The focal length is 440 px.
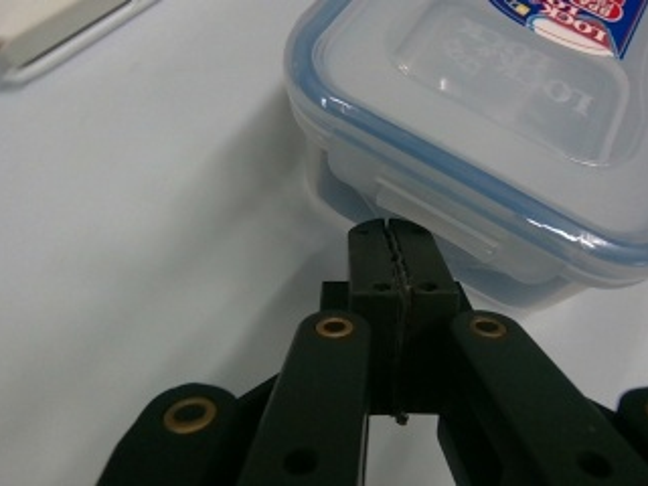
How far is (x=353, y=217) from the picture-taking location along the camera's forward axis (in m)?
0.132

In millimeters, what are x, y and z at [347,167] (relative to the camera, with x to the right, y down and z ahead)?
(5, -17, 98)

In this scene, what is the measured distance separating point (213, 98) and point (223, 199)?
0.039 metres

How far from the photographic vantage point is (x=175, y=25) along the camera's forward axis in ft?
0.531

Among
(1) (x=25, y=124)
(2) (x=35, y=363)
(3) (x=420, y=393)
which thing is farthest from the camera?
(1) (x=25, y=124)

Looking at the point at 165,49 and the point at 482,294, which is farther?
the point at 165,49

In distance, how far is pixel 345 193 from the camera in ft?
0.393

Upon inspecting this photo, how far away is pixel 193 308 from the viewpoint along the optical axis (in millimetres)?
121

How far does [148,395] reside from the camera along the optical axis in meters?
0.112

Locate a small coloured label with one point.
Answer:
(576, 23)

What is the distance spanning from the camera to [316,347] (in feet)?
0.214

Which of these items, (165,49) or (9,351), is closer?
(9,351)

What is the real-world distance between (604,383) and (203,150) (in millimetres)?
136

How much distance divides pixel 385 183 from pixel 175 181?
0.236 ft

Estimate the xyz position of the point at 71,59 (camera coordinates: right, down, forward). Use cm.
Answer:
(-8.6, -6.3, 15.3)

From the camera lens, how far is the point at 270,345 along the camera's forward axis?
0.386ft

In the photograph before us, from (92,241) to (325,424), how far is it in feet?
0.335

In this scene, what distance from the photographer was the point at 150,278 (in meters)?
0.124
